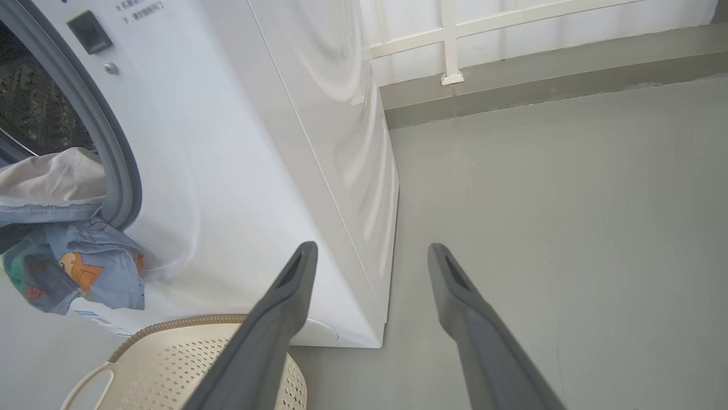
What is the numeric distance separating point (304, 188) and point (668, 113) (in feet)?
2.913

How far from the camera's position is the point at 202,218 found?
25.3 cm

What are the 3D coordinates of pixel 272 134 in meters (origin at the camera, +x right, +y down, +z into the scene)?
(-0.062, -0.049, 0.194)

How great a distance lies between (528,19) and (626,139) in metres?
0.441

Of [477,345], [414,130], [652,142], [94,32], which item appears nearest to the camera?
[477,345]

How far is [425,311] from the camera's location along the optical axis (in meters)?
0.444

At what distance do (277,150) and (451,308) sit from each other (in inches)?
6.40

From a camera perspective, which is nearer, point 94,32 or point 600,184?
point 94,32

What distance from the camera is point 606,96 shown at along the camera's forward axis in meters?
0.751

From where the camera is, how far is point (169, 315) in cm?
42.7

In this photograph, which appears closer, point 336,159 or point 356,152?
point 336,159

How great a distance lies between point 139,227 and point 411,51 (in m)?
0.904

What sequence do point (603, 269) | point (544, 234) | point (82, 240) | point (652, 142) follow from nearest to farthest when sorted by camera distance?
point (82, 240) → point (603, 269) → point (544, 234) → point (652, 142)

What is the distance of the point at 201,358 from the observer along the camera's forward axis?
1.409 feet

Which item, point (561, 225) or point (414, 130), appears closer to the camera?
point (561, 225)

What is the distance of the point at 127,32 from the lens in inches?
5.99

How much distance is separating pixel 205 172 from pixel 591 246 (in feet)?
1.789

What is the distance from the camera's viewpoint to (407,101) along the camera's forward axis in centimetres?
88.5

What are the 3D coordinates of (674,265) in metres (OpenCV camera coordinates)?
(0.445, 0.084, 0.380)

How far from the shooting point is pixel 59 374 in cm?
56.0

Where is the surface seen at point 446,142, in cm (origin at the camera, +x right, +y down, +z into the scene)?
(23.8, -17.9, 79.6)

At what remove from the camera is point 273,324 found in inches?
2.73

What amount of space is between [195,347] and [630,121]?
101.0 centimetres
